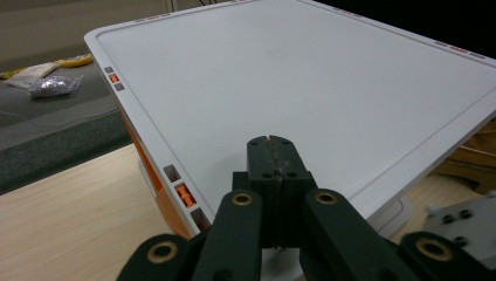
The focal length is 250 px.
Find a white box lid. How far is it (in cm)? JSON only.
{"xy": [304, 88], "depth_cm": 16.4}
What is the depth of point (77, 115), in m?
1.395
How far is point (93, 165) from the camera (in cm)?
33.5
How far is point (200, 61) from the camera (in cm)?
18.7
